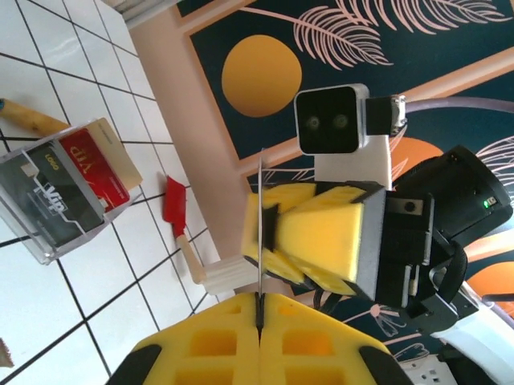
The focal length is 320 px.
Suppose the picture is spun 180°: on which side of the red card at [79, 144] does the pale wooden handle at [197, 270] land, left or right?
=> left
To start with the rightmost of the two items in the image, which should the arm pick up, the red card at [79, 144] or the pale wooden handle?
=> the pale wooden handle
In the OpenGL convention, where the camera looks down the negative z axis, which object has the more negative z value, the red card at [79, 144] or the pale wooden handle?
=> the pale wooden handle
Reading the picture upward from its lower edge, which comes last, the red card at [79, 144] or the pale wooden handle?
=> the red card
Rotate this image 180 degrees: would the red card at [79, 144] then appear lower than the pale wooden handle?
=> yes
